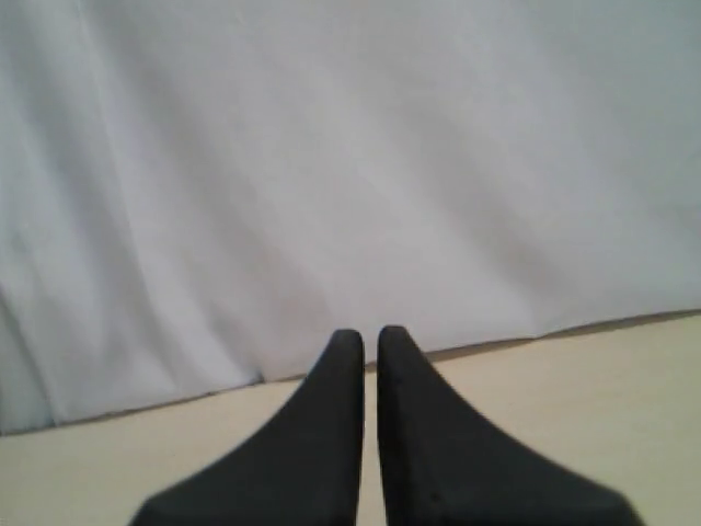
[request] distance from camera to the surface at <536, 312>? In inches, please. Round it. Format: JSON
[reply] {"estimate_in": 27}
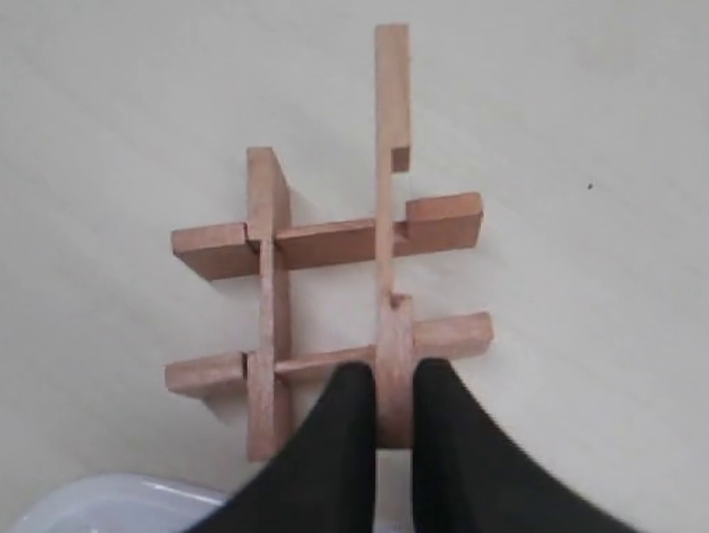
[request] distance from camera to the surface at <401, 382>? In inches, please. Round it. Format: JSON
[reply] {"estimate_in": 4}
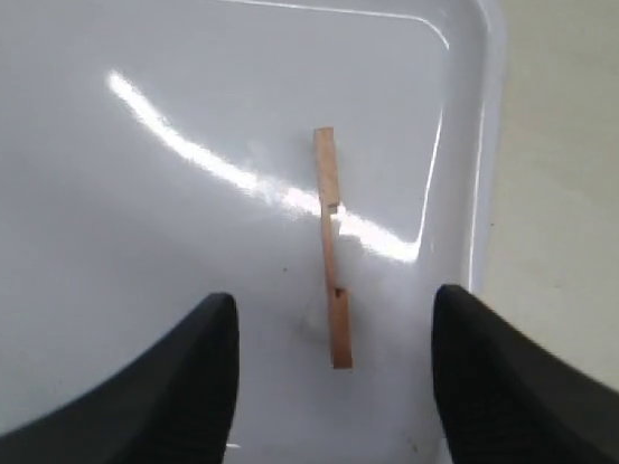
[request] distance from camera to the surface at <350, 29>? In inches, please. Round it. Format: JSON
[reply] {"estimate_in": 8}
